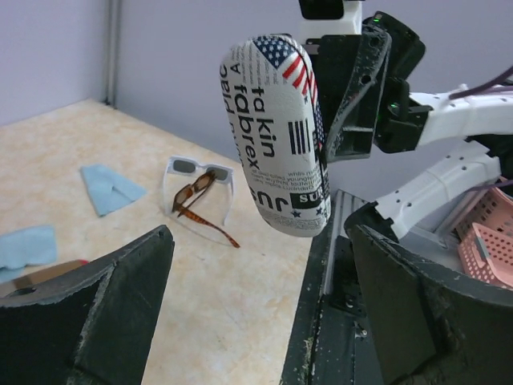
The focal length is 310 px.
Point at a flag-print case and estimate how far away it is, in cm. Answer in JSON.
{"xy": [266, 72], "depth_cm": 18.0}
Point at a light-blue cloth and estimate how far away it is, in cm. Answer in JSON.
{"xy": [111, 192], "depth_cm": 60.0}
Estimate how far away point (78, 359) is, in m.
0.07
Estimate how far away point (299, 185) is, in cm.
21.9
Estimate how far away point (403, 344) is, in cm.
9.5
